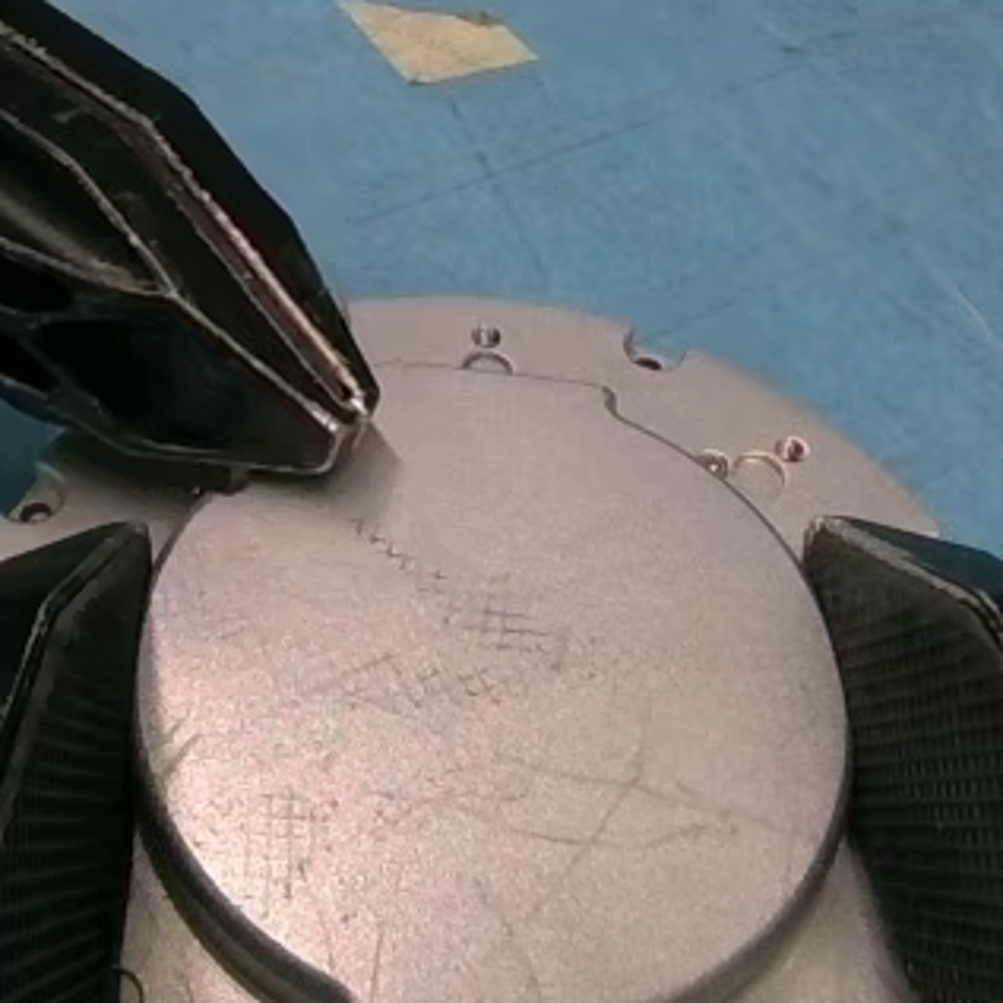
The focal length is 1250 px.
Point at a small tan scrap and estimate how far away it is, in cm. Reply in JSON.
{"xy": [435, 42], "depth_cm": 22.9}
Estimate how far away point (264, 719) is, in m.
0.090
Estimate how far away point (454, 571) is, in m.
0.099
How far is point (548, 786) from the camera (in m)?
0.086
